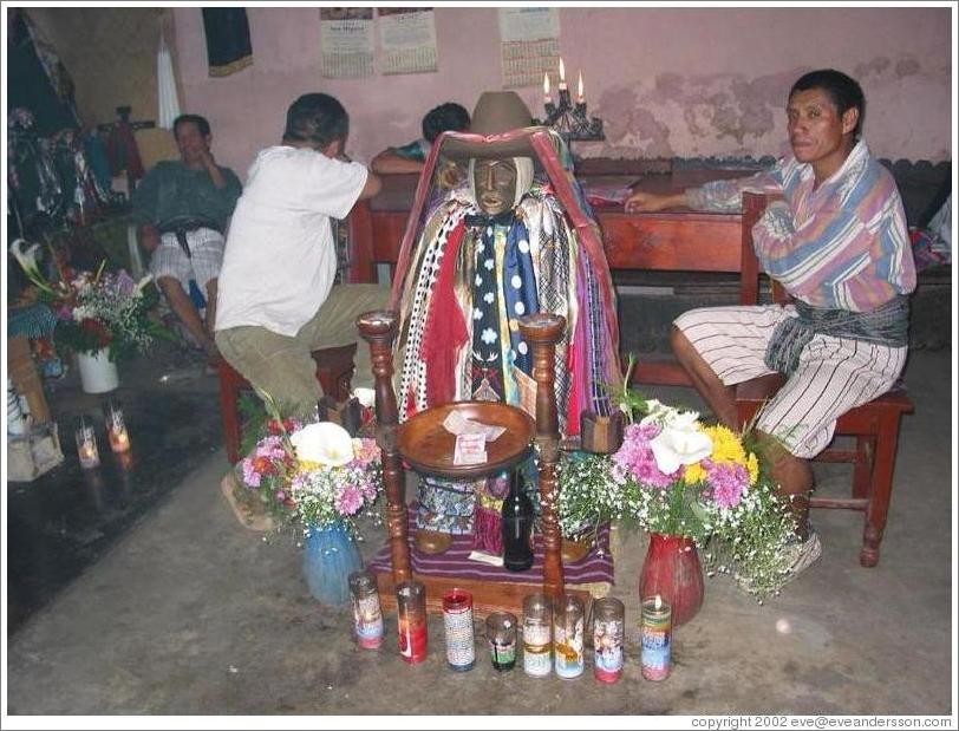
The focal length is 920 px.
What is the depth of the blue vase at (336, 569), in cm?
379.9
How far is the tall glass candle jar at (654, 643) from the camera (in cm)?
321.1
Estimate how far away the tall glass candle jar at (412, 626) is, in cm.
339.5
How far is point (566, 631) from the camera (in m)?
3.250
